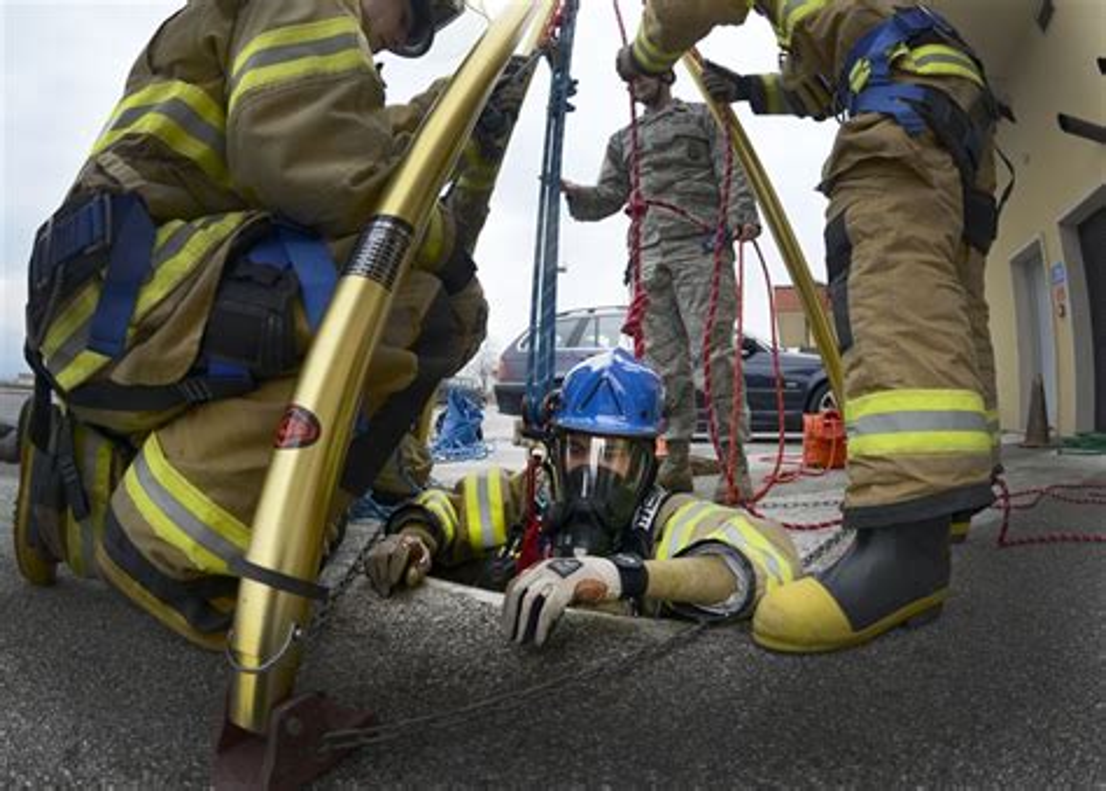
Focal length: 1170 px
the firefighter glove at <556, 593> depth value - 1.77 metres
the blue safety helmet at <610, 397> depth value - 2.36 metres
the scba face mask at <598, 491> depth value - 2.27 metres
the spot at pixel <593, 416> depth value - 2.34 metres
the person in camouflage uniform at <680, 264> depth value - 3.92 metres
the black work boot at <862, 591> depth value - 1.79 metres
